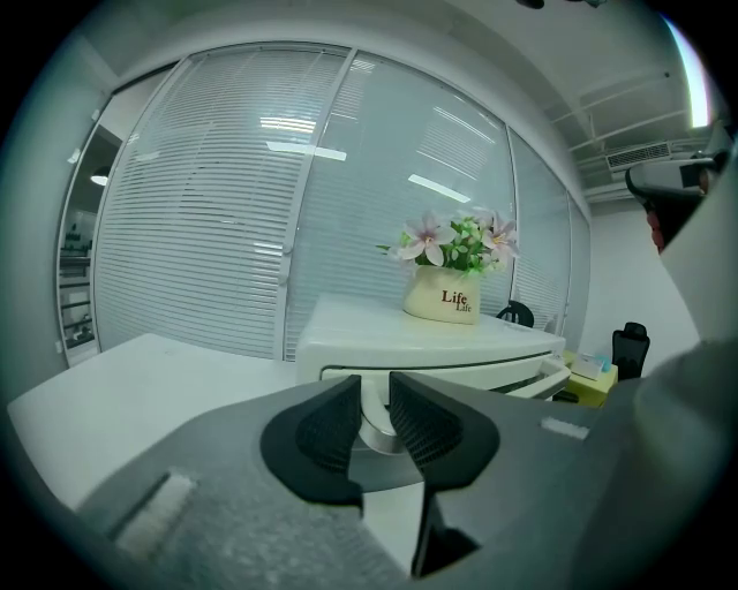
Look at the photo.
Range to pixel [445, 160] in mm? I'd say 634 millimeters.
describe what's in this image A wrist-camera view of a gripper with black fingers in front of a white cabinet topped by a pot of pink and white flowers, in an office-like room with glass partitions and blinds.
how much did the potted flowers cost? Can't tell the price from the photo.
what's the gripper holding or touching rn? Looks like a white drawer handle
